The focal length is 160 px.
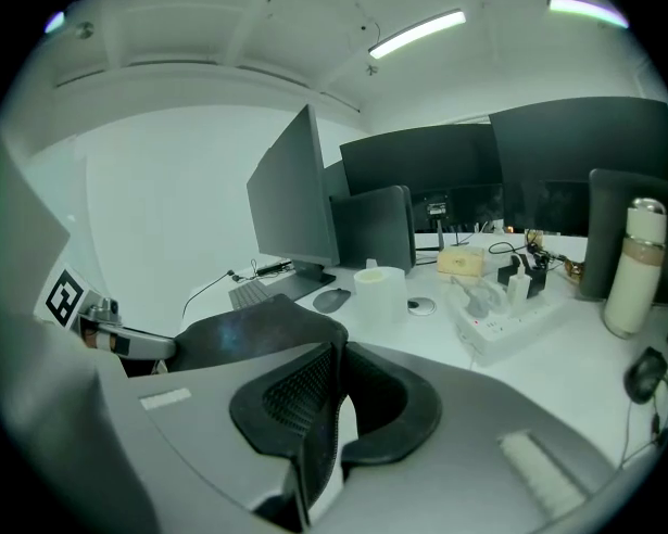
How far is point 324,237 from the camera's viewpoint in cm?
30.7

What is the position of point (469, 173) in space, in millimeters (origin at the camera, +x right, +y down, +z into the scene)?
(461, -319, 409)

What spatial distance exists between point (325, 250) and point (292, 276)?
358mm

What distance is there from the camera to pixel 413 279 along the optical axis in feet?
1.400

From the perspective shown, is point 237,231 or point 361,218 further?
point 237,231

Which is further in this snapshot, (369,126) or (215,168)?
(369,126)

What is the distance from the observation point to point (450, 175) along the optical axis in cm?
43.7

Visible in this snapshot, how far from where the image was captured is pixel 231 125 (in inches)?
52.19

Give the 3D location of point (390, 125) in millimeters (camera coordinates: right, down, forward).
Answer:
(1090, -2767, 2476)

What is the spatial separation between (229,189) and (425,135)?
1754 millimetres

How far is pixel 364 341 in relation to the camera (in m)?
0.260

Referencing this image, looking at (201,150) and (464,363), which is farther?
(201,150)

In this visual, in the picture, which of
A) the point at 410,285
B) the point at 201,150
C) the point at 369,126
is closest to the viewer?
the point at 410,285

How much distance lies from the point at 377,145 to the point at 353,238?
344 mm

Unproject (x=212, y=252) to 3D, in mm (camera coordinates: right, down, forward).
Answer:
(-1179, -138, 1377)

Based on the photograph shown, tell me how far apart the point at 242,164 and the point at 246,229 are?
739 millimetres

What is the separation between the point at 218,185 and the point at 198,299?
133.0cm

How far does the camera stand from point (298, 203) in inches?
13.44

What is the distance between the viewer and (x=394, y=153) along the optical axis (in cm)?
47.2

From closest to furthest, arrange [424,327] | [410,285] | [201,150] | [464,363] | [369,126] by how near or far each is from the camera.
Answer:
[464,363] → [424,327] → [410,285] → [201,150] → [369,126]

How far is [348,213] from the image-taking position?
48.1cm

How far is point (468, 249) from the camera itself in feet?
1.240

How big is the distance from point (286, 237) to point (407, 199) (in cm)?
33.4
